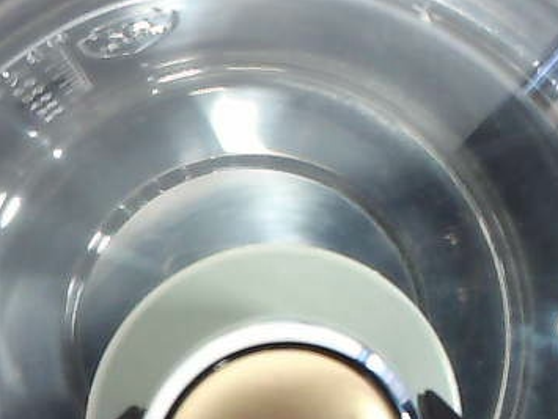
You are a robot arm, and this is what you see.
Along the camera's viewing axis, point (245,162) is 26.2 cm out.
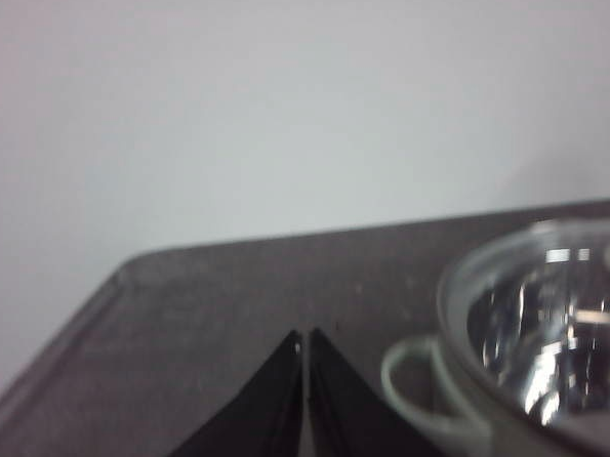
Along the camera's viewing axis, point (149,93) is 71.1 cm out.
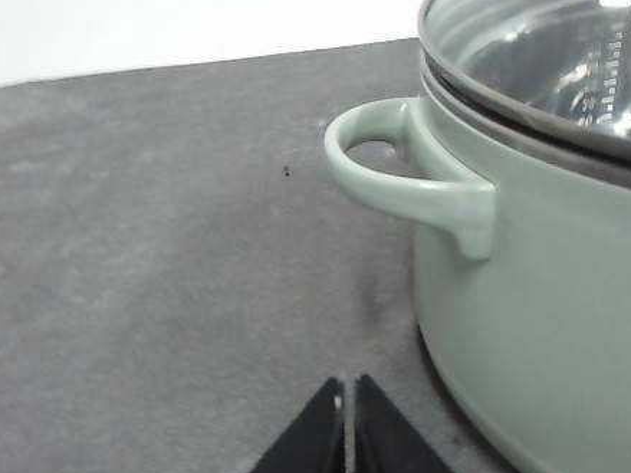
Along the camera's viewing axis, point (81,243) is 42.8 cm out.
